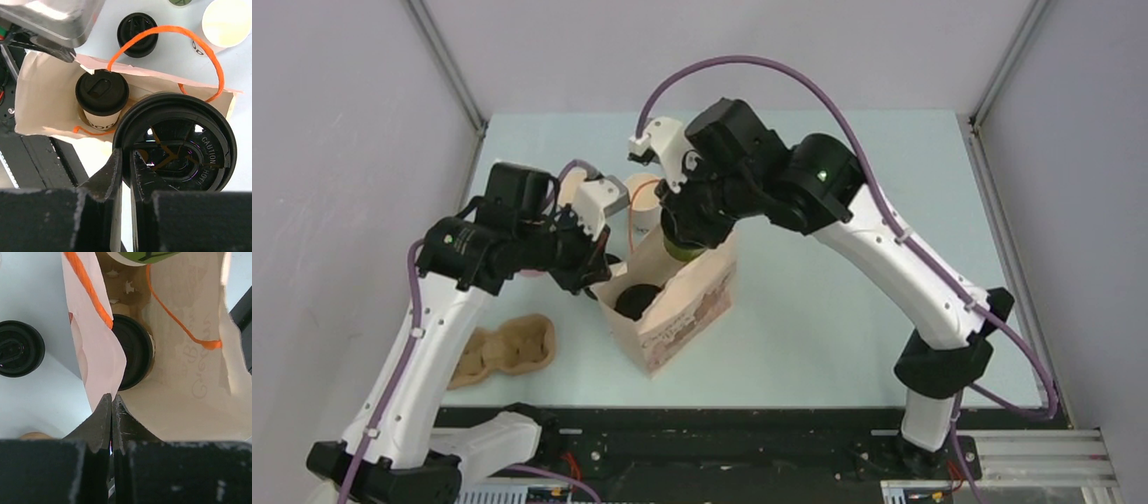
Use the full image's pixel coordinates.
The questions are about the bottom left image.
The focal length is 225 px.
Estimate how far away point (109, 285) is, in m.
0.35
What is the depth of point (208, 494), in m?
0.03
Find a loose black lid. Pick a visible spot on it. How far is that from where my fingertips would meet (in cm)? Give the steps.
Where the fingertips would meet: pixel (111, 394), depth ≈ 14.9 cm
Loose black lid: pixel (13, 349), depth ≈ 34.2 cm
Forward = object depth − fingertip depth = 34.2 − 14.9 = 19.3 cm
Right of the fingertips ≈ -15.3 cm
Down from the fingertips ≈ -4.6 cm
Straight-line distance = √(forward² + right² + down²) = √(19.3² + (-15.3)² + (-4.6)²) = 25.1 cm
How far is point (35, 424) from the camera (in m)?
0.39
